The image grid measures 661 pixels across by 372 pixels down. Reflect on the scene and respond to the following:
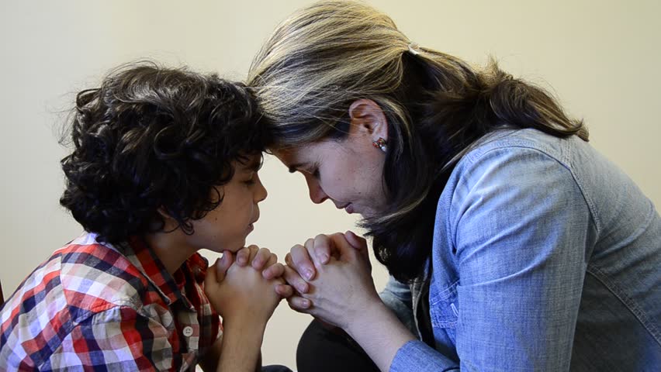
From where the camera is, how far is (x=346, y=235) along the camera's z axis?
3.44 feet

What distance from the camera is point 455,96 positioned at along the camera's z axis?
2.85 feet

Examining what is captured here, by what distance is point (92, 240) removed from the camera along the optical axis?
89 cm

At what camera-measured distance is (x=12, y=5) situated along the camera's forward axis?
1488mm

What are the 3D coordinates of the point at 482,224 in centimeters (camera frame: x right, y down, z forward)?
(18, 5, 71)

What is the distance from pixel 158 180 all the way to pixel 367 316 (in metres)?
0.38

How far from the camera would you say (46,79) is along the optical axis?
60.6 inches

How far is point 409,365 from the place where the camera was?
32.4 inches

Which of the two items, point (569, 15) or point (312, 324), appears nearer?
point (312, 324)

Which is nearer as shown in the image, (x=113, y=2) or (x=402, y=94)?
(x=402, y=94)

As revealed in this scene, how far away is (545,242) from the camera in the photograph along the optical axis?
682 millimetres

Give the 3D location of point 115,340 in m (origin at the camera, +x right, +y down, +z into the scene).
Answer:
(-0.29, 0.21, 0.78)

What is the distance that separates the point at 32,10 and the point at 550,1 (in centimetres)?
142

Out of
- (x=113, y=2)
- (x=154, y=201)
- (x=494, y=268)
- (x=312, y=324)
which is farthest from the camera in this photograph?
(x=113, y=2)

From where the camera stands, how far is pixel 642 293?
2.58 ft

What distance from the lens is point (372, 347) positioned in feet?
2.92

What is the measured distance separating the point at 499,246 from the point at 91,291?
546mm

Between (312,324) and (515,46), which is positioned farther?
(515,46)

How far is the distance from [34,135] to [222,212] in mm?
883

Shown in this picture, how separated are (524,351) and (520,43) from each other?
1.24 metres

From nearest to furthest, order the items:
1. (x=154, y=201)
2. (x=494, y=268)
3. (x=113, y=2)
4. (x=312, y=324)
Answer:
1. (x=494, y=268)
2. (x=154, y=201)
3. (x=312, y=324)
4. (x=113, y=2)

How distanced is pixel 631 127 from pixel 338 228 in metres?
0.93

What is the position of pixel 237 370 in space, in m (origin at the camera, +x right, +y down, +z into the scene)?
(-0.15, 0.30, 0.93)
